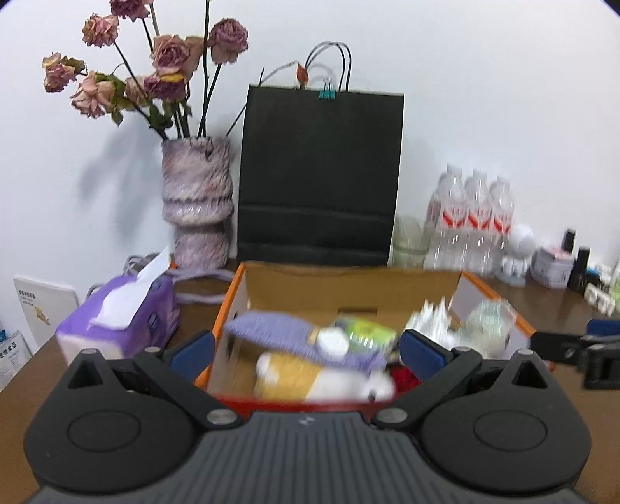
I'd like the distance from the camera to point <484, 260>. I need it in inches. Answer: 22.5 inches.
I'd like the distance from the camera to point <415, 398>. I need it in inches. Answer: 2.6 inches.
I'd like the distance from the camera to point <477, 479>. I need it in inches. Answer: 1.3 inches.
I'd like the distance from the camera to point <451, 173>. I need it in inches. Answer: 20.2 inches.
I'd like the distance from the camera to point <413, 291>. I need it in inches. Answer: 16.2 inches.
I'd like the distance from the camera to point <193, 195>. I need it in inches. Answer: 17.6 inches.
